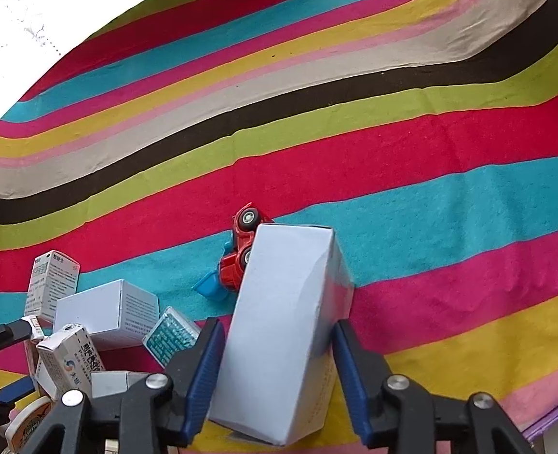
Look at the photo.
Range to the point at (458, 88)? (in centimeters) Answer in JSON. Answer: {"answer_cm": 22.7}
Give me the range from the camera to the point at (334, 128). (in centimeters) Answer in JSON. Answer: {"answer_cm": 24.0}
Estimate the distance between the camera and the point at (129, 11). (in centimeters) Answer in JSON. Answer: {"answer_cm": 36.5}
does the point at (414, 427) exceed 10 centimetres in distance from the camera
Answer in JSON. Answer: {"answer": false}
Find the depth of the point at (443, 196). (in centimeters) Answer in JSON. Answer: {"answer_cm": 17.8}
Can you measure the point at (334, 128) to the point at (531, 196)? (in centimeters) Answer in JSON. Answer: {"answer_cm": 17.0}
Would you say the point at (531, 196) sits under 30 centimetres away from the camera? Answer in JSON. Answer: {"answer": true}
